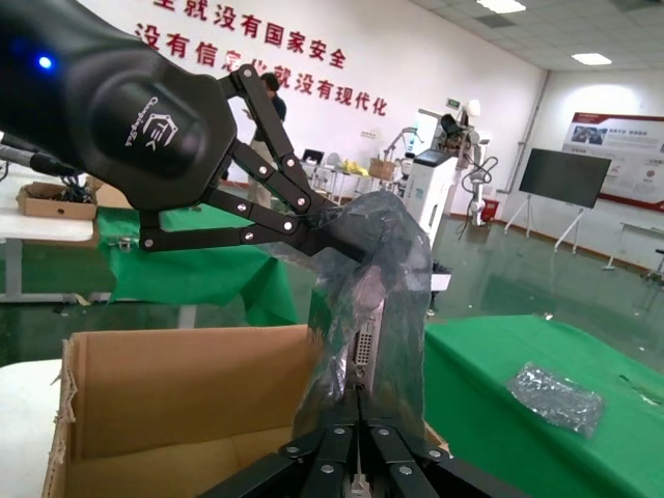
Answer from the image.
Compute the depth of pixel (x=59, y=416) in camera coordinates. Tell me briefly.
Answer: Around 31.8 cm.
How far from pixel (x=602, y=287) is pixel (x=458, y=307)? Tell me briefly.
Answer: Estimated: 278.1 cm.
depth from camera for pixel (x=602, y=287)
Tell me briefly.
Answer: Somewhere near 497.9 cm.
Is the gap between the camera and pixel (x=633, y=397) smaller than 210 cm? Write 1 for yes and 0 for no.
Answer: 1
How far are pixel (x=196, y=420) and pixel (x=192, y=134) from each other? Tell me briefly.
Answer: Estimated: 41.9 cm.
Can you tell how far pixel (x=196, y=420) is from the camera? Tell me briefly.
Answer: About 50.6 cm from the camera.
